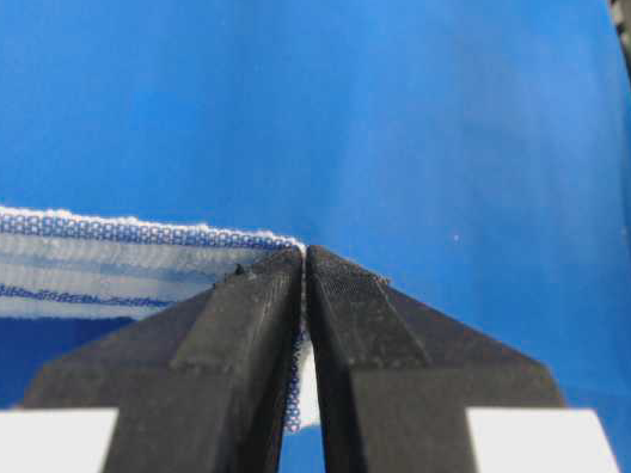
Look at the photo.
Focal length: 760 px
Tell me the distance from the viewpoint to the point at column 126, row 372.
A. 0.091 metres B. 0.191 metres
A
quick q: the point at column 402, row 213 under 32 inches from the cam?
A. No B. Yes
B
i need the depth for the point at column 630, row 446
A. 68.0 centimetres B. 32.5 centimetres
B
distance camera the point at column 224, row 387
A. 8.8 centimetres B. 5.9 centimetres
A
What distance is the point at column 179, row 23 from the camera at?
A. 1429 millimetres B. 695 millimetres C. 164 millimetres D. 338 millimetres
D
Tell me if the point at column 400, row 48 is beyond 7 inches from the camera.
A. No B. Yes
B
